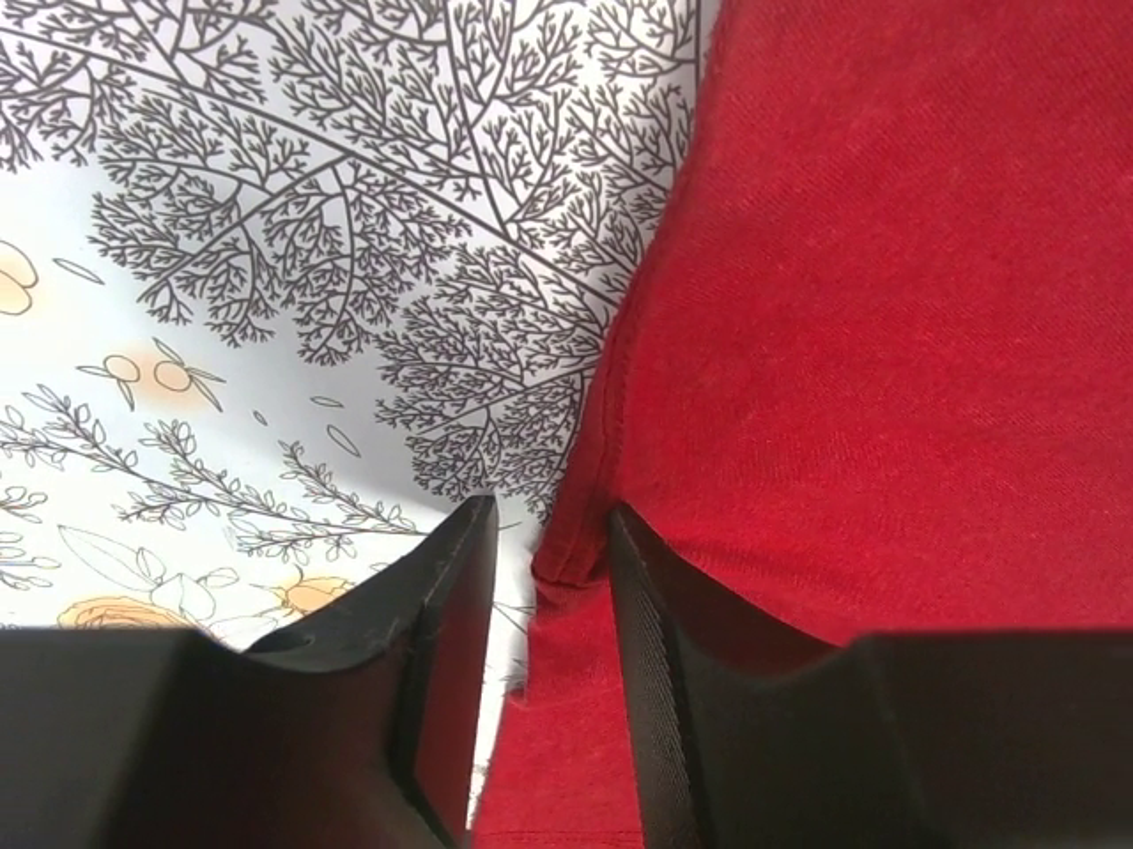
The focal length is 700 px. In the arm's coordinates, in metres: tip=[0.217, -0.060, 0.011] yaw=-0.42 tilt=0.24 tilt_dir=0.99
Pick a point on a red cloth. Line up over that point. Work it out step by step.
Red cloth: at (863, 390)
Spot straight below the gripper: (546, 511)
Error right in the image ≈ 0.063 m
Error up in the image ≈ 0.028 m
Image right, in the arm's axes = (cos(yaw), sin(yaw)) = (cos(-0.42), sin(-0.42)) = (0.913, -0.408)
Image up, in the arm's axes = (-sin(yaw), cos(yaw)) = (0.408, 0.913)
Move = error right × image right + error up × image up = 0.063 × (0.913, -0.408) + 0.028 × (0.408, 0.913) = (0.069, 0.000) m
New position = tip + move = (0.217, -0.060) + (0.069, 0.000) = (0.286, -0.060) m
Length of the move = √(0.069² + 0.000²) = 0.069 m
Lined up before moving (within 0.02 m)? 0.069 ≥ 0.02, so no
